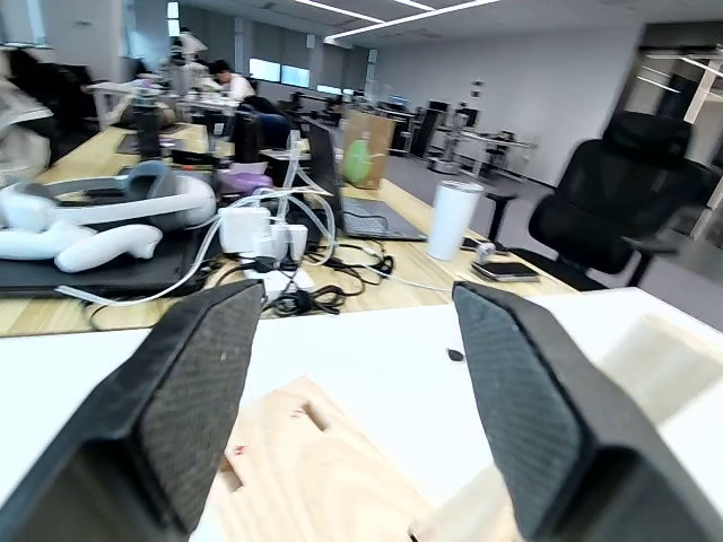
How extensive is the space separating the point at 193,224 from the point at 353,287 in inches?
12.64

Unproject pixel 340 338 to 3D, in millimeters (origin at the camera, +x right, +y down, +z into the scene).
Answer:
(-27, 83, 482)

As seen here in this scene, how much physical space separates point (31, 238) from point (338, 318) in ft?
1.46

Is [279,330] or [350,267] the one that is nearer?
[279,330]

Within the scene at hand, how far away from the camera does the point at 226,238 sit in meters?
0.59

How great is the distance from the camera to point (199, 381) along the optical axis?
2.61 inches

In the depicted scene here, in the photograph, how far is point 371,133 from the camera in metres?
1.27

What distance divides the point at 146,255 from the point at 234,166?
1.810 ft

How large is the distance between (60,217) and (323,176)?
46.8cm

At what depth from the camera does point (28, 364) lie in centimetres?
36.2

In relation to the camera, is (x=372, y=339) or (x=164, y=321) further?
(x=372, y=339)

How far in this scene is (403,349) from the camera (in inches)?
19.10

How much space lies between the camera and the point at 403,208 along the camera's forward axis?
3.750 ft

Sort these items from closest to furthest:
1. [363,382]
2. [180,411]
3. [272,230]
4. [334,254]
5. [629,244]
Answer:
[180,411]
[363,382]
[272,230]
[334,254]
[629,244]

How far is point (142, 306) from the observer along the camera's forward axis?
48.1 centimetres

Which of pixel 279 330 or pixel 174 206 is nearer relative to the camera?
pixel 279 330

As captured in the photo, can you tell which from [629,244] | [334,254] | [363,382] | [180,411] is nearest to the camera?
[180,411]

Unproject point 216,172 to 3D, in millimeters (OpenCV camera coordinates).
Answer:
(-400, -300, 961)

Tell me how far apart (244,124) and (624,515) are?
1.17 meters

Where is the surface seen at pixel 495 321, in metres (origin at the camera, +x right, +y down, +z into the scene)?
(0.030, 0.009, 0.075)

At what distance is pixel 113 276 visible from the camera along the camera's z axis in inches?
19.51

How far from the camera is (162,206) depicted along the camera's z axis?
22.86 inches

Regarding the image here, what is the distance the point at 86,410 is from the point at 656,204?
5.472ft
